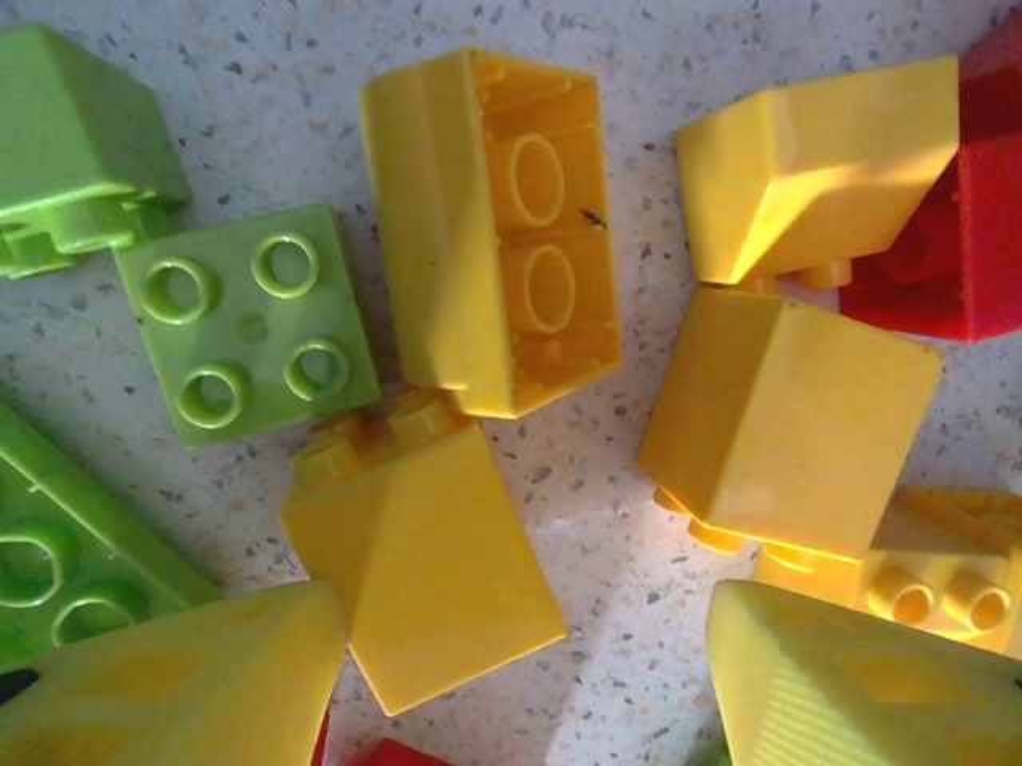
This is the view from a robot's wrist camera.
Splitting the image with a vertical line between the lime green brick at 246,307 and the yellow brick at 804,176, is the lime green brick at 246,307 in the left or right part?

left

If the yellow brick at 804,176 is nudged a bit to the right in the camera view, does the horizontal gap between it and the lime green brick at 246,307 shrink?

no

